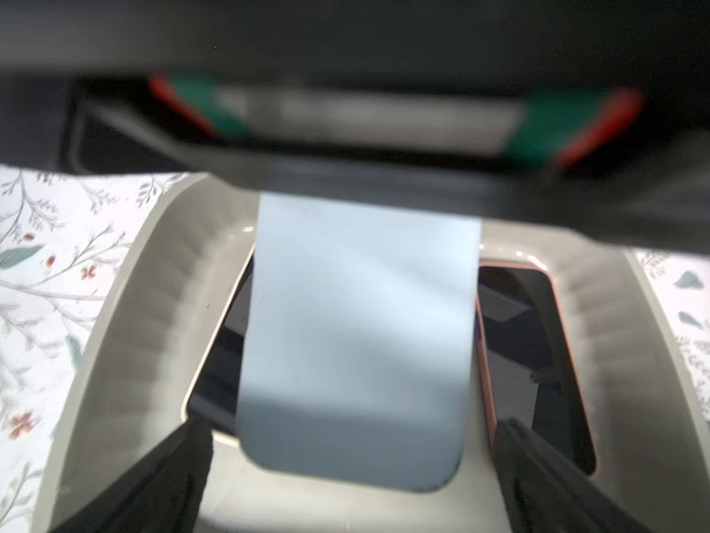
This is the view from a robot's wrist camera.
Is distance camera to point (363,430) smaller than 0.06 m? (Y/N)
N
Which is nearest the camera out of point (250,426) and point (599,349)?
point (250,426)
What depth would a depth sensor at the camera report for point (160,486)? I need it in metres.
0.069 m
Let me know the depth of point (198,437). I need it in metres.
0.084 m
what depth is point (366,328) at
I need it in metres.
0.090 m
